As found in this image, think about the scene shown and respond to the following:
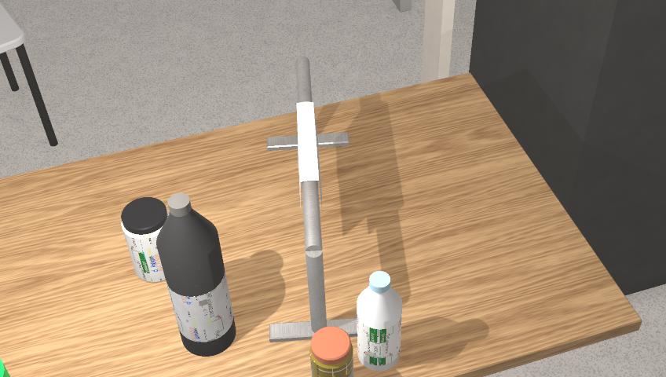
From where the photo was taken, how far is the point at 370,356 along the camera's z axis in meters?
1.320

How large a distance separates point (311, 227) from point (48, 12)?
2753 mm

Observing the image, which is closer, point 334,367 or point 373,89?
point 334,367

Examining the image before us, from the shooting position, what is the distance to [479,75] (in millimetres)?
2475

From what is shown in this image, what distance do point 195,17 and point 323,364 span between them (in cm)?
259.4

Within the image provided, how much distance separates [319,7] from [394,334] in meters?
2.513

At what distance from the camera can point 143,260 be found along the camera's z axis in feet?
4.691

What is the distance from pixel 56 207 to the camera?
1606 millimetres

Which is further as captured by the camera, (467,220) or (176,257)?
(467,220)

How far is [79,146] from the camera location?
3044 mm

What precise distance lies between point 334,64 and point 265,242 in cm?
188.7

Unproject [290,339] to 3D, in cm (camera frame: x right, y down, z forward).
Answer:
(-6.7, 24.1, 138.0)

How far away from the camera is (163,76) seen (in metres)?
3.307

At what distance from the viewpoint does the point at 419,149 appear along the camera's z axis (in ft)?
5.535

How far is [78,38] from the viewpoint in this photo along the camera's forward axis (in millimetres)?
3498

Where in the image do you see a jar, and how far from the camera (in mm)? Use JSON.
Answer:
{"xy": [331, 353], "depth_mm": 1217}

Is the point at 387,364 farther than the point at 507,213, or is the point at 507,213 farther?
the point at 507,213

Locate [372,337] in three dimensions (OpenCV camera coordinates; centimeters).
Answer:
(5.9, 22.0, 128.0)
